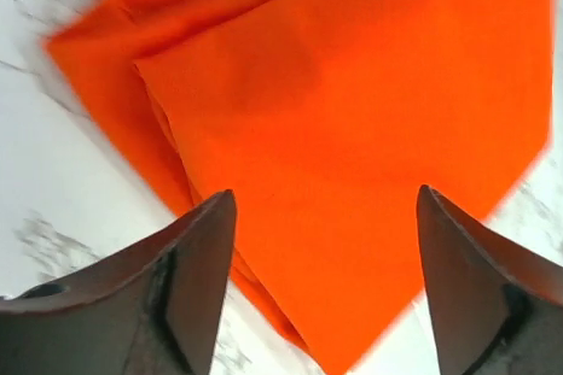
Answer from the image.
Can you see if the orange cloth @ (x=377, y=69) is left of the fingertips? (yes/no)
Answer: no
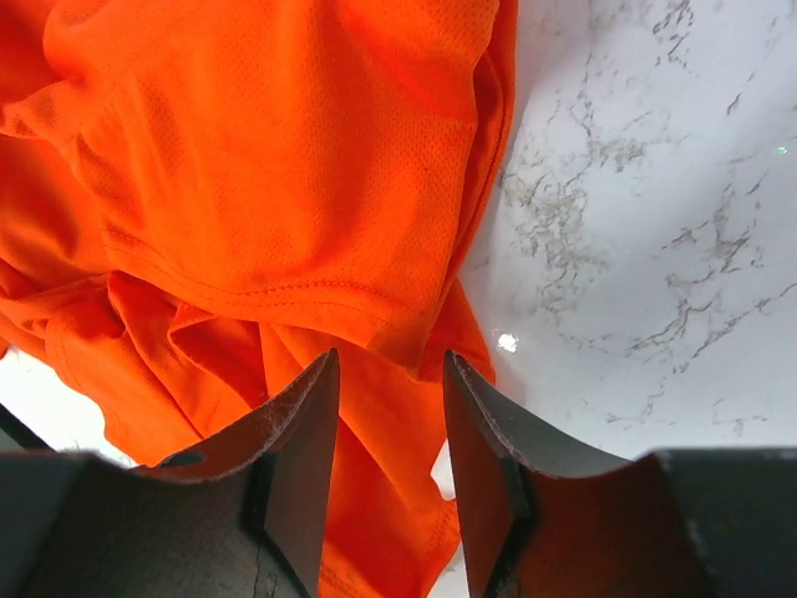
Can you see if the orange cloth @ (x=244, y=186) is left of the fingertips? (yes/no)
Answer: yes
